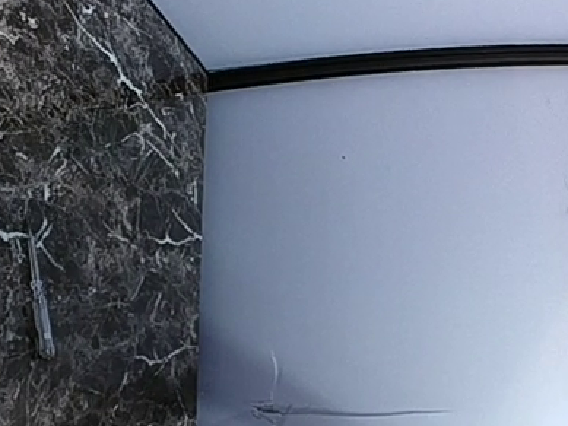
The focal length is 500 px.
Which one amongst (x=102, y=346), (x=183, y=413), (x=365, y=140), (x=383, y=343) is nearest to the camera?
(x=102, y=346)

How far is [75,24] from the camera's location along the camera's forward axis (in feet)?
1.56

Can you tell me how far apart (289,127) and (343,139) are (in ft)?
0.33

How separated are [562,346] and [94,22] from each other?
0.81 metres

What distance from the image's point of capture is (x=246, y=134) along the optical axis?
0.91m

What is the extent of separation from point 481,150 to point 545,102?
6.40 inches

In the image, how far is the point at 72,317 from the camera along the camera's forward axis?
45.2cm

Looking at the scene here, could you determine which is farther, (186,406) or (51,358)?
(186,406)

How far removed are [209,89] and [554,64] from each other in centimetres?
66.1

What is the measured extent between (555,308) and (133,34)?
0.75 metres

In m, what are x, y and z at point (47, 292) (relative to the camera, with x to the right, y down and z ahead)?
(-0.215, 0.072, 0.417)

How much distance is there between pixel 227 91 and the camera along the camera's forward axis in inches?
37.14

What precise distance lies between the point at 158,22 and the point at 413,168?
1.551 feet

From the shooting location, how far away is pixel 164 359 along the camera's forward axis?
0.64 m

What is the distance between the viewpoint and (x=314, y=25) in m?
0.79

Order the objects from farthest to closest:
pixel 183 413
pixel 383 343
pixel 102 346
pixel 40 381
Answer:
1. pixel 383 343
2. pixel 183 413
3. pixel 102 346
4. pixel 40 381

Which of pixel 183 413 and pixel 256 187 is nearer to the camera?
pixel 183 413

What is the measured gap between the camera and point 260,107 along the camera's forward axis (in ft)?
3.02

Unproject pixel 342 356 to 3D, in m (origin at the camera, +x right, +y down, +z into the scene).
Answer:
(0.097, 0.229, 0.781)

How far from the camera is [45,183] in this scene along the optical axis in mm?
426

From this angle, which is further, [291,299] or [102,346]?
[291,299]

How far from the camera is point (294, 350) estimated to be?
79.9cm

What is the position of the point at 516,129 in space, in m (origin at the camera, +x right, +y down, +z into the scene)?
(0.409, -0.147, 0.811)
